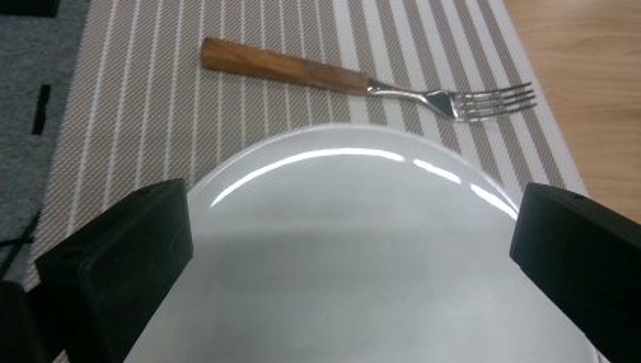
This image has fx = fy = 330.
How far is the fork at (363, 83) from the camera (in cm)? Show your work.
Actual span ≈ 21.8 cm
Opposite edges: (201, 61), (529, 107)
Span in the image = sqrt((529 - 201)^2 + (107 - 61)^2) = 331 px
Distance from the camera = focal length * actual span / span in the image = 330 * 21.8 / 331 = 21.7 cm
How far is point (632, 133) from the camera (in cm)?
23.7
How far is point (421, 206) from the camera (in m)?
0.175
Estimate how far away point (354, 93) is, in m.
0.202
